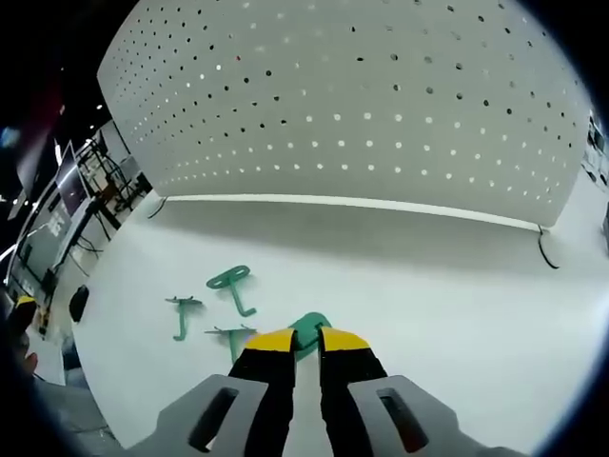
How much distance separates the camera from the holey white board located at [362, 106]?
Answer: It's roughly 13 cm from the lens.
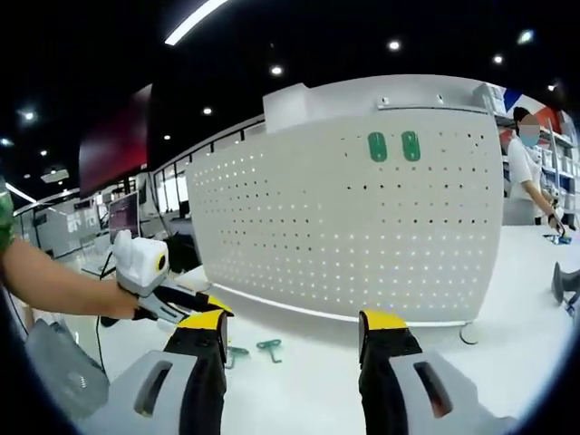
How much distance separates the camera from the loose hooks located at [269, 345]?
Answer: It's roughly 29 cm from the lens.
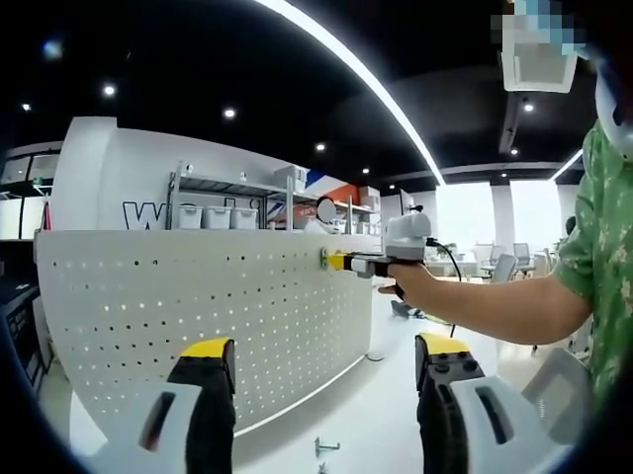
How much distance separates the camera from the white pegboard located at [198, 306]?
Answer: It's roughly 23 cm from the lens.
